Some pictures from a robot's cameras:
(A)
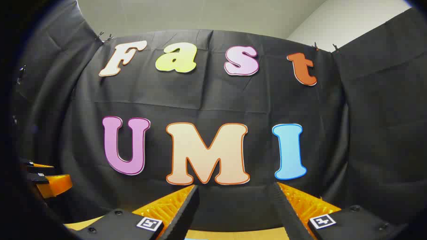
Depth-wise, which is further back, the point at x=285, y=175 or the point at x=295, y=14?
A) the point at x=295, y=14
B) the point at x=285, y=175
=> A
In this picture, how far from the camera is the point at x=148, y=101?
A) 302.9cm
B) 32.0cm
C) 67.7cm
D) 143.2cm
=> C
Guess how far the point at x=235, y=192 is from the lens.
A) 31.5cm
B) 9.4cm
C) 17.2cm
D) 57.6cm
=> D
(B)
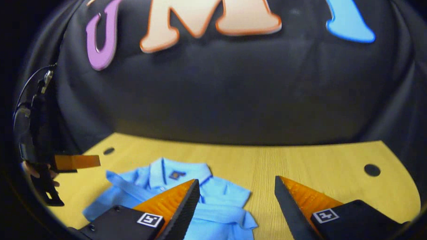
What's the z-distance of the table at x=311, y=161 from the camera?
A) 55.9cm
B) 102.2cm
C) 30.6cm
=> C
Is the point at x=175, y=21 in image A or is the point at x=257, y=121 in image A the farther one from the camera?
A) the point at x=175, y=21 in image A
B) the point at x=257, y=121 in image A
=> A
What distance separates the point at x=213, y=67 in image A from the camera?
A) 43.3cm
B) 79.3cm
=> B
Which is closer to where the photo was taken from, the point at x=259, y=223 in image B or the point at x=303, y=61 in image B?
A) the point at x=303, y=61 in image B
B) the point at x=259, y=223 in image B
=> B
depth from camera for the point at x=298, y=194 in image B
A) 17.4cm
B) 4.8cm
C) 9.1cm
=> C
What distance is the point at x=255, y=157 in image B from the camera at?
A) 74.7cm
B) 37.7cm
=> B
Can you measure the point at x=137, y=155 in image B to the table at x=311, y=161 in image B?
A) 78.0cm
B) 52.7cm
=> B
